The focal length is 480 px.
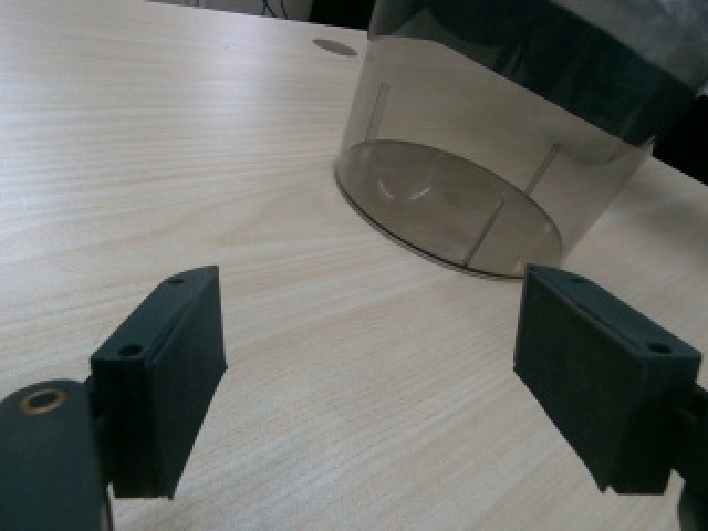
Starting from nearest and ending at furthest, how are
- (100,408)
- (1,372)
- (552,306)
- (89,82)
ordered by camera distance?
(100,408) < (552,306) < (1,372) < (89,82)

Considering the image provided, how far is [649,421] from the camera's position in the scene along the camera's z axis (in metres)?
0.071

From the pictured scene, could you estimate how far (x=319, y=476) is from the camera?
0.132 m

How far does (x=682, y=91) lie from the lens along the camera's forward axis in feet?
0.615

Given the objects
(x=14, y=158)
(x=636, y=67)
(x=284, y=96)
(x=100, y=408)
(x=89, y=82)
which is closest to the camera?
(x=100, y=408)

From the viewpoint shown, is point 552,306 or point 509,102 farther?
point 509,102

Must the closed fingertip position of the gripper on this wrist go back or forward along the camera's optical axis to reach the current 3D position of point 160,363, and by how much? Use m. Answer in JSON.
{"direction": "back", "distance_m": 0.048}

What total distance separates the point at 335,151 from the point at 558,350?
23.6cm

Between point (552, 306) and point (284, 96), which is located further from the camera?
point (284, 96)

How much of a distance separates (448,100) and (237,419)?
14.6 centimetres

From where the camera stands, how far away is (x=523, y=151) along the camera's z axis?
0.199 meters

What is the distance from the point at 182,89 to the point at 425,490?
0.278m

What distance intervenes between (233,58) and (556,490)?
36.7 centimetres

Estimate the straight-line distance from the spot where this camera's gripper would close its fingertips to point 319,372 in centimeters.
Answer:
5.7

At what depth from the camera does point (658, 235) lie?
355 mm

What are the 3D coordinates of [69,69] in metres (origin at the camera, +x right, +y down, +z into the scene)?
(-0.170, -0.117, 0.280)

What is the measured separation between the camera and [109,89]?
275 millimetres

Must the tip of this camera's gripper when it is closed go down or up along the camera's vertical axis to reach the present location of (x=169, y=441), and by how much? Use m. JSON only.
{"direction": "down", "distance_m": 0.019}

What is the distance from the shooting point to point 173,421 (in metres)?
0.072

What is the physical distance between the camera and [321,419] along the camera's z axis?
146 mm

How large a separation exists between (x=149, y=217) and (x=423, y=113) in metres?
0.123

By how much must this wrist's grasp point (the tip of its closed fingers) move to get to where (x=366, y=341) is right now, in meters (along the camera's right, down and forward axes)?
(-0.001, 0.021, 0.065)

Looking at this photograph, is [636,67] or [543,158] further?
[543,158]

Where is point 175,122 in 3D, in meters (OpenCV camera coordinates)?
(-0.101, -0.081, 0.267)

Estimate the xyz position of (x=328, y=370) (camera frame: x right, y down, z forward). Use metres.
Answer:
(-0.009, 0.036, 0.163)

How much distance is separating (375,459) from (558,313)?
0.258 feet

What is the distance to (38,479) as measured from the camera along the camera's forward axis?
0.049m
